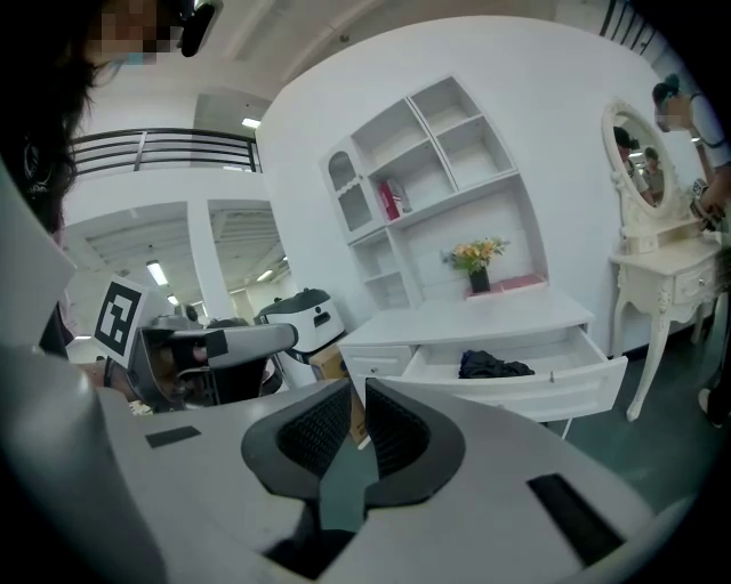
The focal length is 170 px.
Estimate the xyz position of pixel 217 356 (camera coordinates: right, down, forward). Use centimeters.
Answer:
(-11.6, 5.1, 10.9)

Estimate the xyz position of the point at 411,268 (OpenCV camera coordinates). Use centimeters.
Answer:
(29.7, -14.7, 105.1)

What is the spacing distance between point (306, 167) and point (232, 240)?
81.52 inches

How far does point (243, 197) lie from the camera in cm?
167.5

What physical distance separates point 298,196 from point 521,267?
76.30 inches

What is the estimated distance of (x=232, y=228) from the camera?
7.181 ft

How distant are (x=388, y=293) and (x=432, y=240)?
492mm

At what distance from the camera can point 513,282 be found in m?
0.736

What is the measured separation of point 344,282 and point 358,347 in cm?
84.2

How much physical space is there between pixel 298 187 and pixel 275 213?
1.801ft

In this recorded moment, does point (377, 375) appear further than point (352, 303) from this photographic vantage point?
No

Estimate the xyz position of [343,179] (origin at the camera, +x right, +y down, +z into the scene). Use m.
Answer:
(-0.132, -0.712, 0.977)

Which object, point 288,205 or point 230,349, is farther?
point 288,205

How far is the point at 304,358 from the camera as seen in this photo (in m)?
1.129

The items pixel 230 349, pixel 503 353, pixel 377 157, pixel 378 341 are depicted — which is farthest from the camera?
pixel 377 157

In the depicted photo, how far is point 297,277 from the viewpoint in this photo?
6.290 ft

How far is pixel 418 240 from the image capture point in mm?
1060

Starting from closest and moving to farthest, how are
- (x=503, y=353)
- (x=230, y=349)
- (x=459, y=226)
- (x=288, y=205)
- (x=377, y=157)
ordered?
1. (x=230, y=349)
2. (x=503, y=353)
3. (x=459, y=226)
4. (x=377, y=157)
5. (x=288, y=205)

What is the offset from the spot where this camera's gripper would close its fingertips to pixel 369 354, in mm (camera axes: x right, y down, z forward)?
(31, 224, 637)

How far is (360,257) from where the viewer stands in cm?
111.5

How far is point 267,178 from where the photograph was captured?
1.822 meters

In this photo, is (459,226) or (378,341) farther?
(459,226)

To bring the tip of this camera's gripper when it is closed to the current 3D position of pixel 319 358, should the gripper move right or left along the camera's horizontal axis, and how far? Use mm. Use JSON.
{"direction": "left", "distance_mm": 247}

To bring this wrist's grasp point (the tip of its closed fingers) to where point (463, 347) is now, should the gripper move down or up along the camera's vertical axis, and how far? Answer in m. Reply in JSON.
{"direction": "down", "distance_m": 0.145}

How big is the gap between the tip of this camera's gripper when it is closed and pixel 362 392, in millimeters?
899

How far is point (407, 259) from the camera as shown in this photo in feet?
3.374

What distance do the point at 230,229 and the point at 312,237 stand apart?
1698 mm
